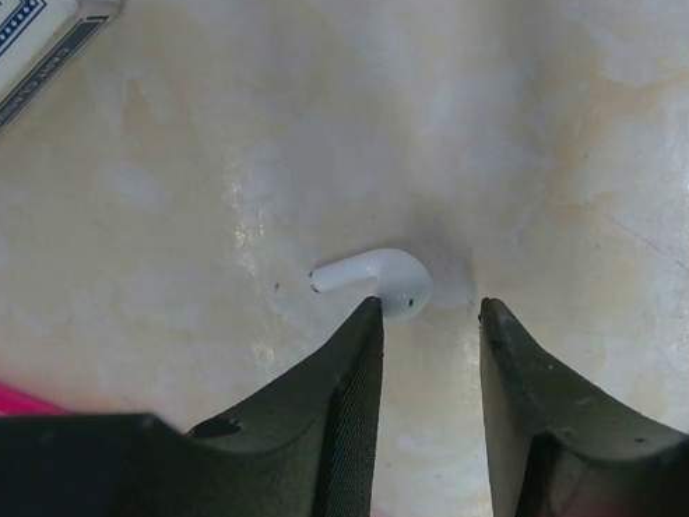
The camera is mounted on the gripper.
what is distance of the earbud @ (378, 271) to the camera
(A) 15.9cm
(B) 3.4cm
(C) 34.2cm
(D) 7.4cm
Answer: (A) 15.9cm
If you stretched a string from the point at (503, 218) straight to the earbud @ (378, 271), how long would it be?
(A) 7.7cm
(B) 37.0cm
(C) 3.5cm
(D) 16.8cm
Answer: (C) 3.5cm
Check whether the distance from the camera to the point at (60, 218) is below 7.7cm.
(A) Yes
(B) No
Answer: (B) No
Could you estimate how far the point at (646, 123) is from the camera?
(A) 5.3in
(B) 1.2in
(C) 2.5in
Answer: (A) 5.3in
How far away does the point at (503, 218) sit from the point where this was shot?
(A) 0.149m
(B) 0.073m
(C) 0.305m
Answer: (A) 0.149m
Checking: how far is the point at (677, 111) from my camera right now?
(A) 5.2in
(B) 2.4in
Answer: (A) 5.2in
